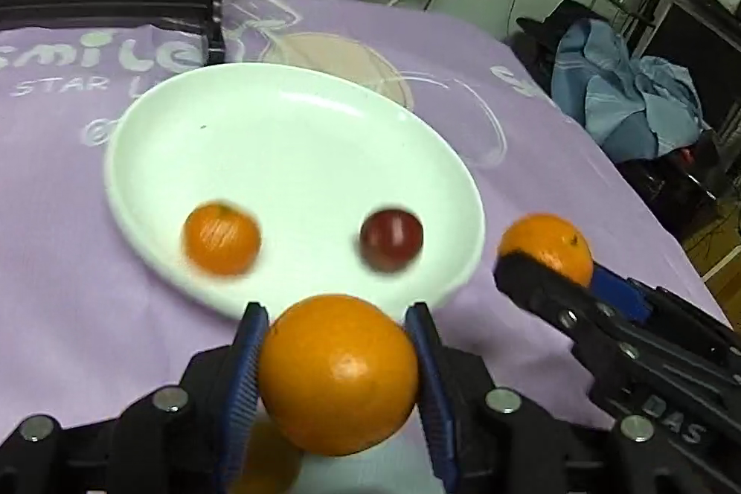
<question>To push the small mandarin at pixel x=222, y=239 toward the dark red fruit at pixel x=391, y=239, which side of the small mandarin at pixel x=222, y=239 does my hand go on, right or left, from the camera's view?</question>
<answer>left</answer>
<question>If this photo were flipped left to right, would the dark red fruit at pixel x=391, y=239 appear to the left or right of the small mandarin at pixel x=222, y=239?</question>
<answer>left</answer>
